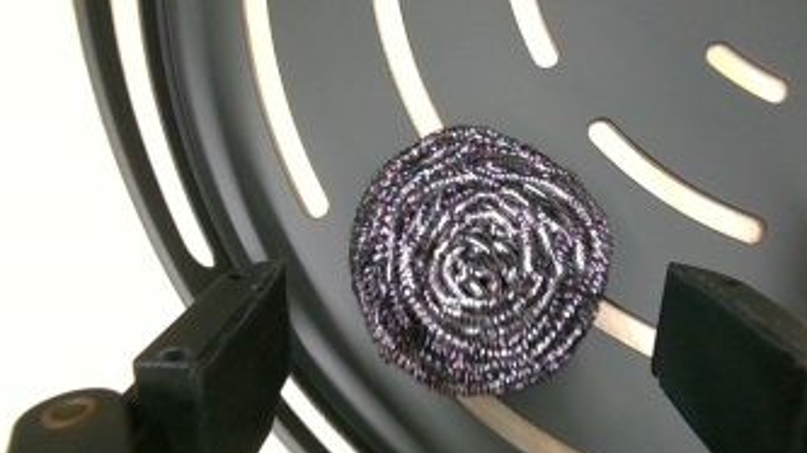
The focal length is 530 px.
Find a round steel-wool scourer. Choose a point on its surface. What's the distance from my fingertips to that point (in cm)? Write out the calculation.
Where the fingertips would meet: at (462, 292), depth ≈ 11.2 cm
Round steel-wool scourer: at (481, 257), depth ≈ 11.1 cm
Ahead = object depth - fingertip depth = 11.1 - 11.2 = -0.1 cm
Right of the fingertips ≈ 0.4 cm
Down from the fingertips ≈ -0.7 cm
Total distance = √(ahead² + right² + down²) = √((-0.1)² + 0.4² + (-0.7)²) = 0.8 cm
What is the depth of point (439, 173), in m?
0.116
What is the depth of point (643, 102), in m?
0.150
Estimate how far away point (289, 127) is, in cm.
15.7
